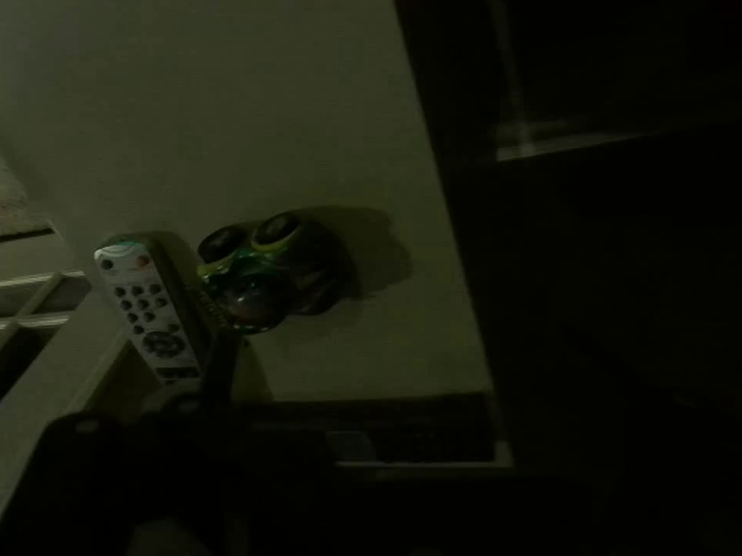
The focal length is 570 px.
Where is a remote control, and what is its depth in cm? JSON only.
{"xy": [143, 286], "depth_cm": 37.1}
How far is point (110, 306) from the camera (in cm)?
40.2
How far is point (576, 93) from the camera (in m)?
0.89
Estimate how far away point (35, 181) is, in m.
0.36
